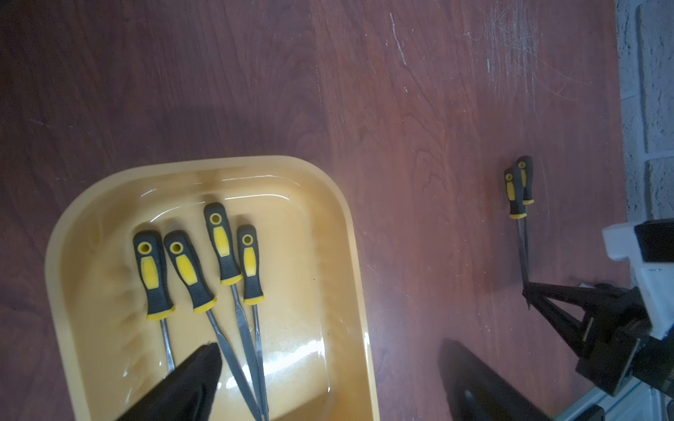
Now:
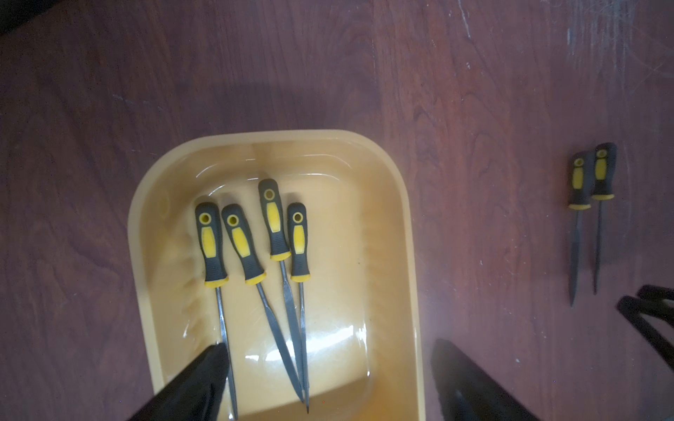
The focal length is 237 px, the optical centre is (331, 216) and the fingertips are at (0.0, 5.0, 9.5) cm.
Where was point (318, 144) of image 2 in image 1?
[262, 168]
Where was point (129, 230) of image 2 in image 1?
[47, 267]
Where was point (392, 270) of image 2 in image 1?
[342, 285]
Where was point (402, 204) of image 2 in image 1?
[346, 223]
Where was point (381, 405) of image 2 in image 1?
[341, 419]
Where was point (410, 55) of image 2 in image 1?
[352, 80]
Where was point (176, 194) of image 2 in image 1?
[109, 223]
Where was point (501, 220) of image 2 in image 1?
[444, 228]
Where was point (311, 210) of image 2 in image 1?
[261, 230]
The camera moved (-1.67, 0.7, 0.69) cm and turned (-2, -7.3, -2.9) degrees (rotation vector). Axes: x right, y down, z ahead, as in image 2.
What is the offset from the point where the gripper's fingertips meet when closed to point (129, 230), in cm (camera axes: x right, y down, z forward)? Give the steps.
Match in image 1: (47, 267)
Lens distortion: small, but non-square pixels can throw off triangulation
Estimated depth: about 12.6 cm
Right of the camera: about -10.8 cm
Down from the camera: about 0.6 cm
From the fingertips = (right, down, depth) - fingertips = (-10.8, 0.6, 12.6) - (0.0, 5.0, 9.5) = (-10.8, -4.4, 3.1) cm
Would closing now pinch that exact spot? no
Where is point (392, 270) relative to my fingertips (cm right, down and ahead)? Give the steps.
Match in image 1: (342, 285)
Lens distortion: small
Corrected for the turn = (342, 285) rotated by (2, 7.3, 2.9) degrees = (369, 278)
Shift in x = 369 - 392 = -23 px
Pixels from centre = 369 - 331 = 38 px
Depth = (focal length * move right - pixels from centre * move ahead) / shift = (237 * (-1.67) - 38 * 0.69) / (-23) = (-395.79 - 26.22) / (-23) = -422.01 / (-23) = 18.3 cm
Right of the camera: about 4.7 cm
Down from the camera: about 3.9 cm
From the fingertips = (right, down, depth) - fingertips = (4.7, 3.9, 18.3) - (0.0, 5.0, 9.5) = (4.7, -1.1, 8.8) cm
Would closing now pinch that exact spot? no
